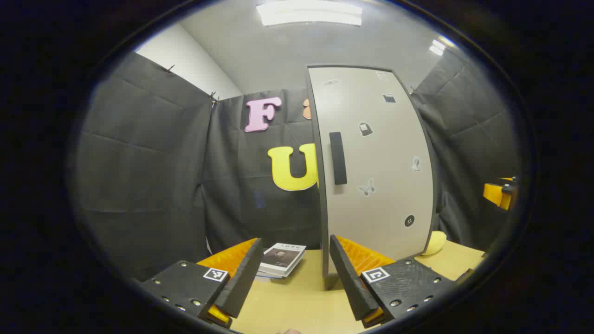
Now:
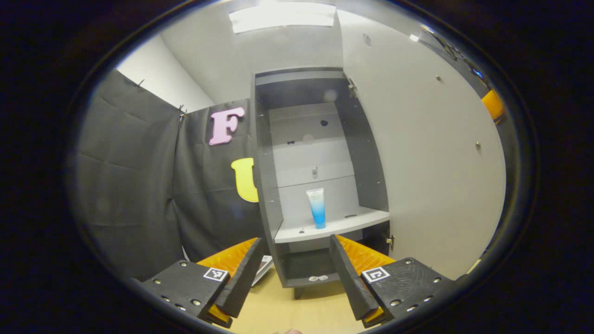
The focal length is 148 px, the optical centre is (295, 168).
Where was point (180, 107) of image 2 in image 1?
[212, 94]
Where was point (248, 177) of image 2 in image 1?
[285, 165]
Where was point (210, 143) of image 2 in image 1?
[246, 129]
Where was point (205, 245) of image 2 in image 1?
[231, 234]
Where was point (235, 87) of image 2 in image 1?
[268, 78]
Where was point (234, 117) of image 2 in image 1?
[270, 106]
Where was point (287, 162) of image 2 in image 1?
hidden
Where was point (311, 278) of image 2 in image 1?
hidden
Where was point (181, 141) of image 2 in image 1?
[214, 127]
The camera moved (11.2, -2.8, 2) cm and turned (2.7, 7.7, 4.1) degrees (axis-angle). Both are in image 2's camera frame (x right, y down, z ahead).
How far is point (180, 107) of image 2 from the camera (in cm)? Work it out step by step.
Same point in image 1: (212, 94)
Lens distortion: too large to triangulate
Estimated depth ≈ 97.8 cm
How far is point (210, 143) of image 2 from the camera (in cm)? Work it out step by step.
Same point in image 1: (246, 129)
Lens distortion: too large to triangulate
Estimated depth ≈ 96.2 cm
